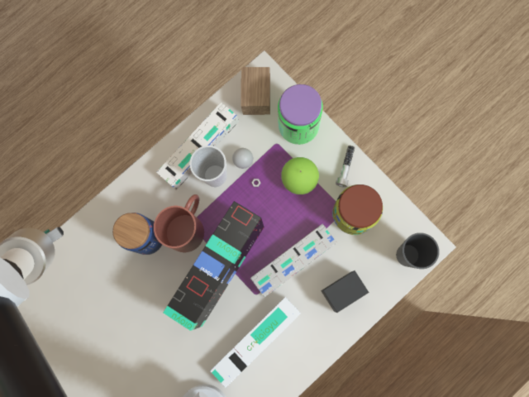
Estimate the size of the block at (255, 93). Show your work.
Actual span ≈ 9.5 cm
Endpoints: (255, 67), (255, 114)
Apparent span = 114 − 67 = 47 px
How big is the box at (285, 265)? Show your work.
Actual span ≈ 17.4 cm
Endpoints: (258, 287), (329, 233)
Apparent span = √((329 − 258)² + (287 − 233)²) = 89 px
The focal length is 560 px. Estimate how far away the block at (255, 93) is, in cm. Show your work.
Depth = focal length × actual span ÷ apparent span = 560 × 9.5 ÷ 47 = 113.2 cm
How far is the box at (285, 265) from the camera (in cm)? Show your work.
Depth = focal length × actual span ÷ apparent span = 560 × 17.4 ÷ 89 = 109.5 cm
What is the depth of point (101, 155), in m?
2.12
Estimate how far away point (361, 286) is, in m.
1.04
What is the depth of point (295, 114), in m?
1.03
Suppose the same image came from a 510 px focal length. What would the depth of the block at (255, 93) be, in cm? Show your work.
Depth = focal length × actual span ÷ apparent span = 510 × 9.5 ÷ 47 = 103.1 cm
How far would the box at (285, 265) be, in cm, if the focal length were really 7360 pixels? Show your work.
Depth = focal length × actual span ÷ apparent span = 7360 × 17.4 ÷ 89 = 1438.9 cm
